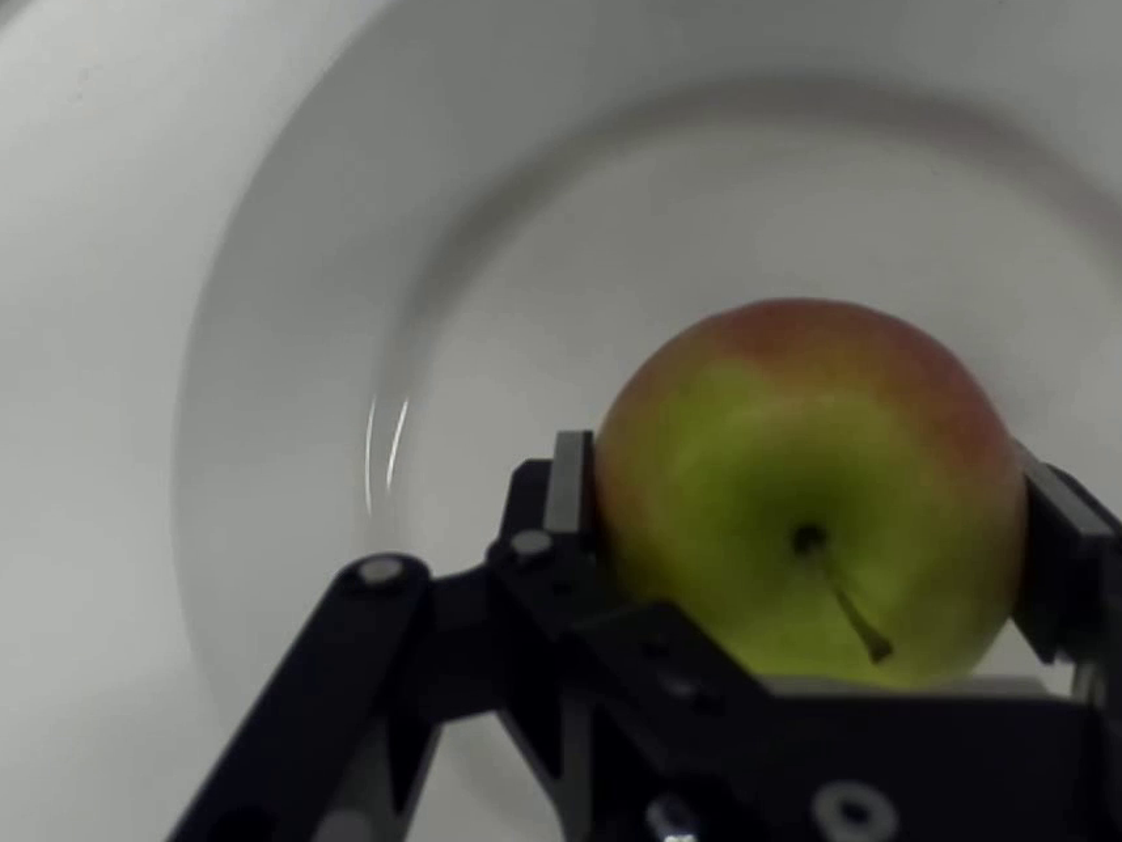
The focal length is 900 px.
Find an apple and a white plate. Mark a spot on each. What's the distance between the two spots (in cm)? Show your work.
Apple: pixel (811, 479), depth ~ 13.0 cm
White plate: pixel (1010, 119), depth ~ 16.9 cm
Offset across the image ~ 7.9 cm
Depth offset = 16.9 - 13.0 = 3.9 cm
Total distance = sqrt(offset across the image**2 + depth offset**2) = sqrt(7.9**2 + 3.9**2) = 8.8 cm
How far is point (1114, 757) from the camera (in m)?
0.07
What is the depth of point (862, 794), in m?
0.07
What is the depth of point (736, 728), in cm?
8.1
